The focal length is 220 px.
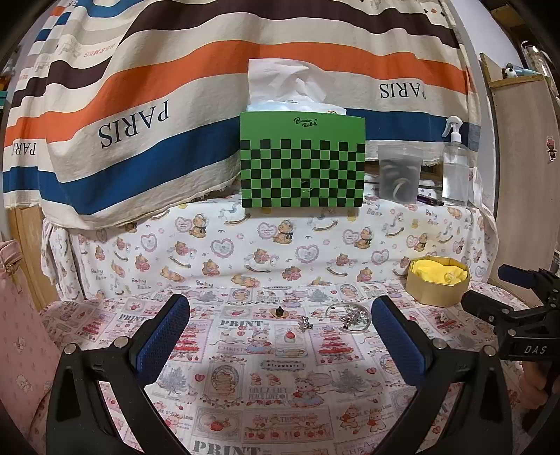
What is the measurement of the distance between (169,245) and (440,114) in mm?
636

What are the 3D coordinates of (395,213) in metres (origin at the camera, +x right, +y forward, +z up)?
(0.197, 0.324, 0.035)

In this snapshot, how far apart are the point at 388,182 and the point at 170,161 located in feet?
1.204

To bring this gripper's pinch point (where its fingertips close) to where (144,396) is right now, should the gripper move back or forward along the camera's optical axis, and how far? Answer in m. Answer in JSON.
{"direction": "back", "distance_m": 0.090}

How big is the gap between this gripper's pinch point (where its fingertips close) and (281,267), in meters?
0.209

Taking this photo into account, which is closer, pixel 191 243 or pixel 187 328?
pixel 187 328

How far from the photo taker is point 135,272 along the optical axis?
1.064 ft

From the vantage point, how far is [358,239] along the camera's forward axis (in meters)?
0.332

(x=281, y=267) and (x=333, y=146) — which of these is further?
(x=281, y=267)

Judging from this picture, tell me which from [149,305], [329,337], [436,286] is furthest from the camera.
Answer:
[149,305]

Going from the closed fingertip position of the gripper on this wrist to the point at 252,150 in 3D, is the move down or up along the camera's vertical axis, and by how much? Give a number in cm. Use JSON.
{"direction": "up", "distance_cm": 14.3}

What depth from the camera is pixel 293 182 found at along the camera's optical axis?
0.281m

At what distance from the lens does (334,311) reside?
285 millimetres

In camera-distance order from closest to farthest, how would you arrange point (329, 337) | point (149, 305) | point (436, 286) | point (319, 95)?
point (329, 337) < point (436, 286) < point (149, 305) < point (319, 95)

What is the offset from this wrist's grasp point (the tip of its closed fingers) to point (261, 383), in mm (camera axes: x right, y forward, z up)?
(-15, 36, -106)

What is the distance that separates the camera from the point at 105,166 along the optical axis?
0.784 ft

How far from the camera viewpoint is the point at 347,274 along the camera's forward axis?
0.354m

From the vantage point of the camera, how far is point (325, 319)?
26.9 centimetres

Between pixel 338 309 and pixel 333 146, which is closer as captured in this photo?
pixel 333 146

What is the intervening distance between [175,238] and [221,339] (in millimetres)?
180

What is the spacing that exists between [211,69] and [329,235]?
31.8 cm

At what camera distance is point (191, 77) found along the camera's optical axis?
23.6cm

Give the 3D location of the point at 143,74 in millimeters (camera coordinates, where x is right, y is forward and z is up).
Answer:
(-209, 212, 247)

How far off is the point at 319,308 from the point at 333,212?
0.145 m

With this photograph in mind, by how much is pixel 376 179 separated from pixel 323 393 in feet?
1.320

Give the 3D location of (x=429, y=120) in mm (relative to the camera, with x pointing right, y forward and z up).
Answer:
(326, 331, 244)

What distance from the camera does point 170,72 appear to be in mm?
225
